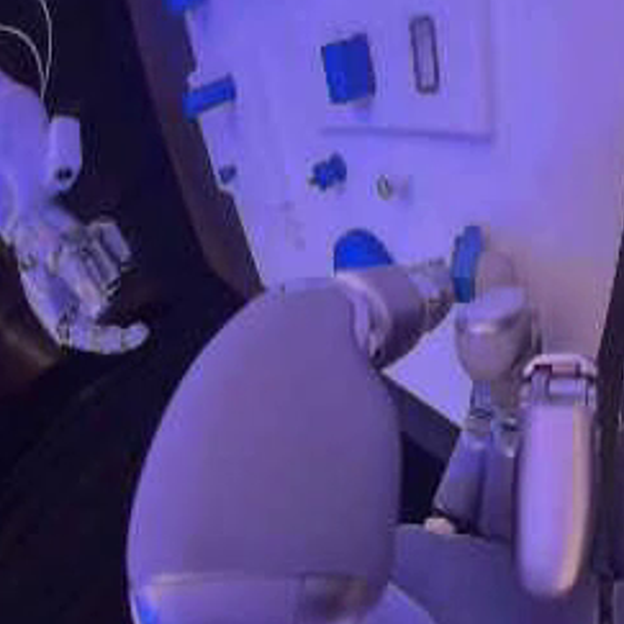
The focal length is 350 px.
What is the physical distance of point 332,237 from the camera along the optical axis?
24.9cm

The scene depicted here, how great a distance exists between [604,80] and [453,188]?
7.5 centimetres

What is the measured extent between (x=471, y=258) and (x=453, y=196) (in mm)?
31

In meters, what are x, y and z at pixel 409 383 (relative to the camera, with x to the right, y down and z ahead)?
(0.073, 0.044, 0.256)

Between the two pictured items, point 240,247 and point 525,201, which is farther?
point 240,247

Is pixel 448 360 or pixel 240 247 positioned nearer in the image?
pixel 448 360

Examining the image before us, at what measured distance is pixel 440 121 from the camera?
4.89 inches

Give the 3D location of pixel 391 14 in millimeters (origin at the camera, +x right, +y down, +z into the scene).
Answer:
(26, -97, 121)

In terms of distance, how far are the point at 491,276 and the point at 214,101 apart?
0.223 metres

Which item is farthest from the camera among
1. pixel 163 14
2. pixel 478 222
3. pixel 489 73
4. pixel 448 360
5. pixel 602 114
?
pixel 163 14

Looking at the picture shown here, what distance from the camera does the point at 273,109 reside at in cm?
23.0

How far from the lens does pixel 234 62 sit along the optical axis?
9.80 inches

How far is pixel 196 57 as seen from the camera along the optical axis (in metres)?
0.314

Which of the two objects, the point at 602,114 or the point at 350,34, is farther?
the point at 350,34

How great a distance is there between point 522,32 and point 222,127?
27.8 cm

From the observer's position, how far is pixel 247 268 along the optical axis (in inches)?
18.61

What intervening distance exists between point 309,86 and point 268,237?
0.181m

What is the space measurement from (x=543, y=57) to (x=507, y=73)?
0.014 meters

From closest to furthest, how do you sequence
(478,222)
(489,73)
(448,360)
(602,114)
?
(602,114), (489,73), (478,222), (448,360)

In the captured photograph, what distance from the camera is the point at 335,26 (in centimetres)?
14.9

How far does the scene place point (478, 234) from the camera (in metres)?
0.131

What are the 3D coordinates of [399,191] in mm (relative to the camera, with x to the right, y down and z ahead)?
(40, -47, 160)

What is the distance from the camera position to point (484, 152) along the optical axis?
119 millimetres
